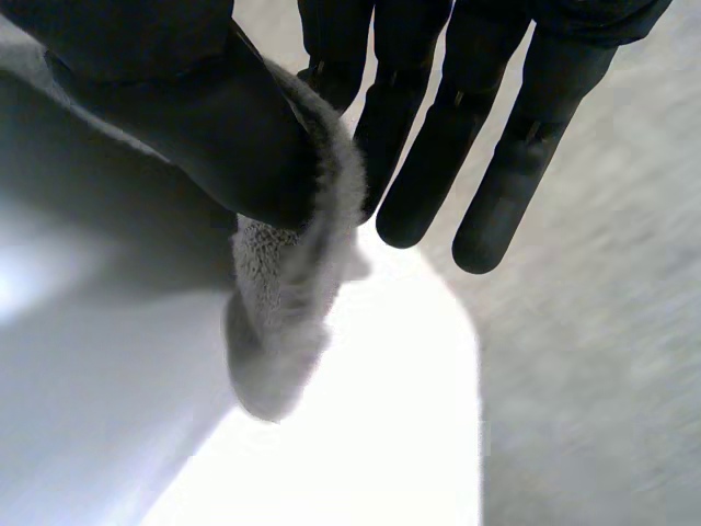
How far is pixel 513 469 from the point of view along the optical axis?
0.705 meters

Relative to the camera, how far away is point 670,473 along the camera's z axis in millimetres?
631

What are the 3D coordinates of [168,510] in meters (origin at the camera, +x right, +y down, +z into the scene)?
(-0.072, 0.101, 0.172)

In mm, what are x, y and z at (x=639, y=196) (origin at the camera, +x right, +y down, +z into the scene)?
(357, -77, 522)

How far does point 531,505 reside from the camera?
71.9cm

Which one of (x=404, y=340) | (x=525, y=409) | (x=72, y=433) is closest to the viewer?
(x=72, y=433)

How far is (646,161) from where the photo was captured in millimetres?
507

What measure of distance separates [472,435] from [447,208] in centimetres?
29.6

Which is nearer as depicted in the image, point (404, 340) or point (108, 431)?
point (108, 431)

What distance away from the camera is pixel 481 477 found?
2.396ft

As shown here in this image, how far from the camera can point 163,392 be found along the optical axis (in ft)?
0.642

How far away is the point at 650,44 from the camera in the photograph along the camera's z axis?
469mm

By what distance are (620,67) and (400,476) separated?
49.4 centimetres

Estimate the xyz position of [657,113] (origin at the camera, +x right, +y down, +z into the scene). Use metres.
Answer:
(0.355, -0.167, 0.488)

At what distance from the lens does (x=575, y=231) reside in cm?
55.5

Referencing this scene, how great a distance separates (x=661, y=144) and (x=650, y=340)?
259 millimetres

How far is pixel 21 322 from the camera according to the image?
168 mm

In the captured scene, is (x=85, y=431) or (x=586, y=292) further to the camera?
(x=586, y=292)

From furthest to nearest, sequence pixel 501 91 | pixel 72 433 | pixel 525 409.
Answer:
1. pixel 525 409
2. pixel 501 91
3. pixel 72 433

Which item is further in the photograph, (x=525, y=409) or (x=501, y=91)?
(x=525, y=409)

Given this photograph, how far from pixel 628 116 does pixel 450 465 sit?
1.437 feet

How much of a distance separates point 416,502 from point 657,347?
471 mm

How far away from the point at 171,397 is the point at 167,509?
1.81 inches
